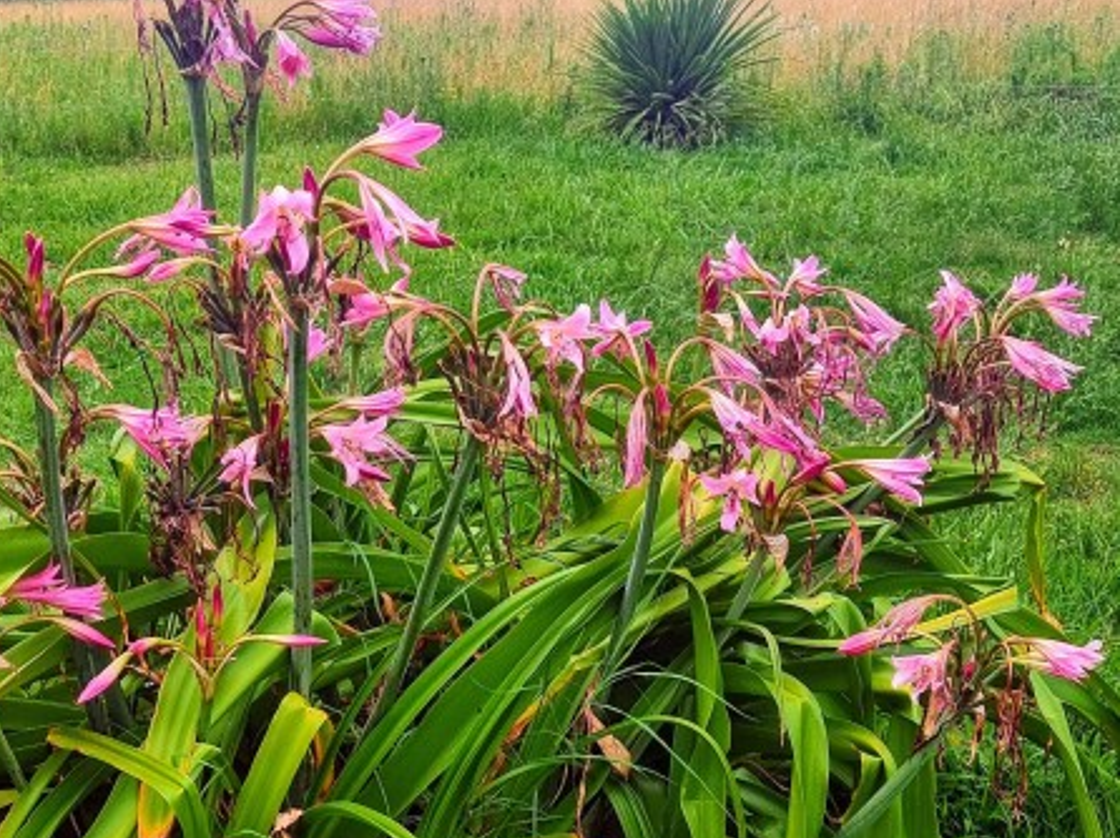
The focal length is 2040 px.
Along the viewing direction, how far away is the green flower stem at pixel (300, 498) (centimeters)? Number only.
188.4

